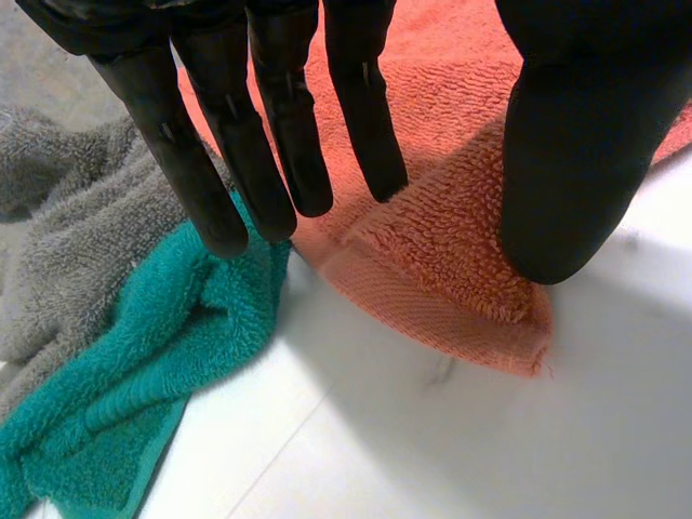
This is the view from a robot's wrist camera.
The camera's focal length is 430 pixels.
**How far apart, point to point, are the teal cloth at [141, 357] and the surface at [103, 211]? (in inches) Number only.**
2.6

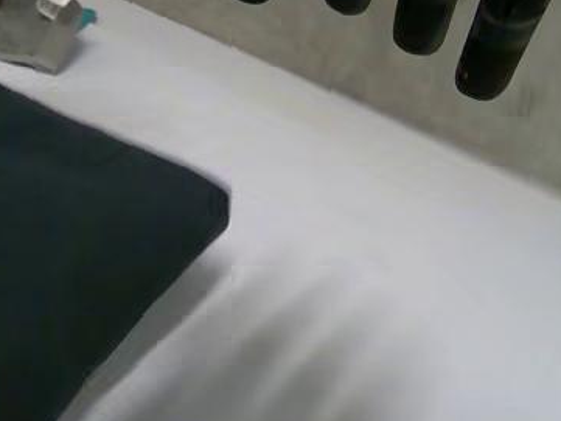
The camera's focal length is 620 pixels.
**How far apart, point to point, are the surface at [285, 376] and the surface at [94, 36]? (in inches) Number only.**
18.3

